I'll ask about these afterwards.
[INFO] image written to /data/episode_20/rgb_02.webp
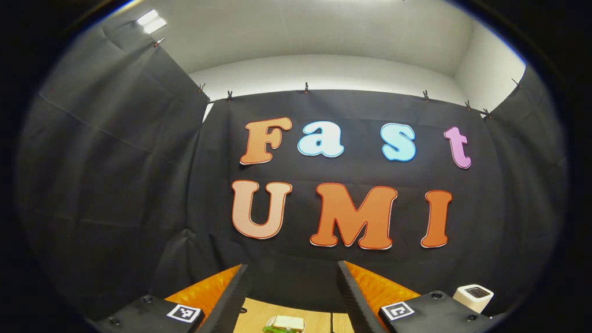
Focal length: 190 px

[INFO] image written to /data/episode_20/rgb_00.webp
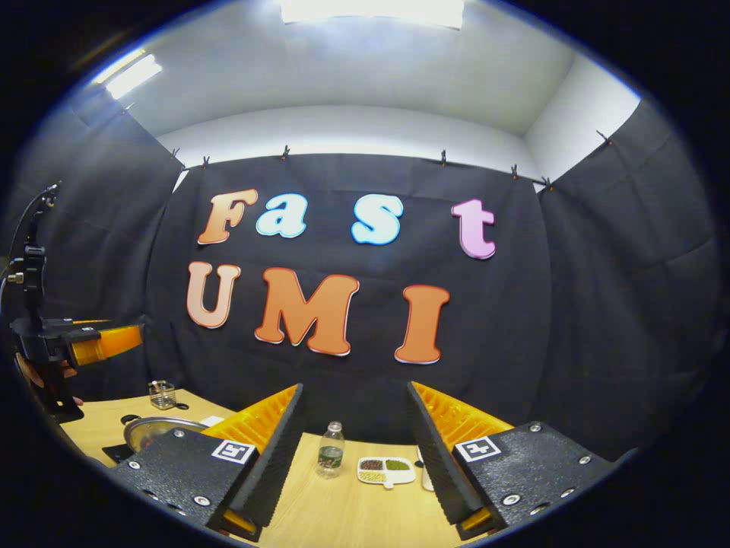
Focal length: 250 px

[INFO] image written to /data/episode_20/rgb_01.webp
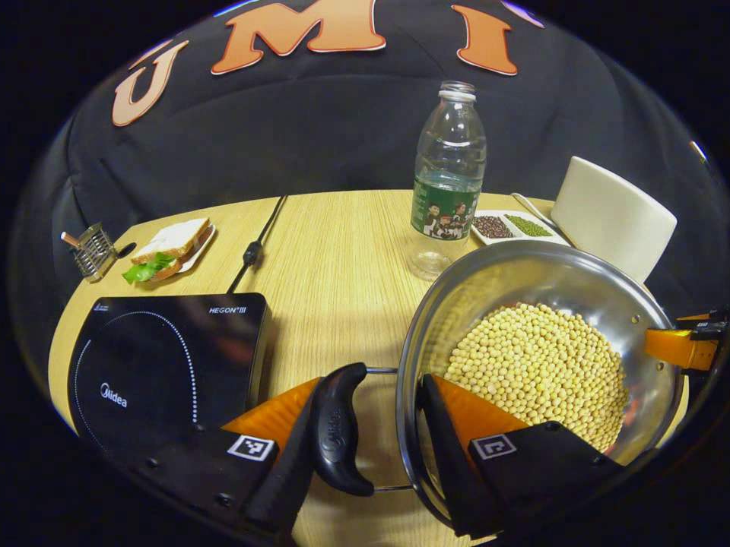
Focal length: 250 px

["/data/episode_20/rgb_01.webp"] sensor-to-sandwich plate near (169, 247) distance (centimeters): 26
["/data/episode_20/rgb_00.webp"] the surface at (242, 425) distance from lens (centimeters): 7
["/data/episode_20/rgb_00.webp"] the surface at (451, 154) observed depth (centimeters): 108
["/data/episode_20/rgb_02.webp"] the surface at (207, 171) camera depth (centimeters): 99
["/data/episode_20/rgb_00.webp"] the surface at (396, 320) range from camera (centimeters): 66
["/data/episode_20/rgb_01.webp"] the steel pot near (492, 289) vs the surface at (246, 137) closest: steel pot near (492, 289)
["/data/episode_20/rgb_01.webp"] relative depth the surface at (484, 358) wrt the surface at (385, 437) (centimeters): 3
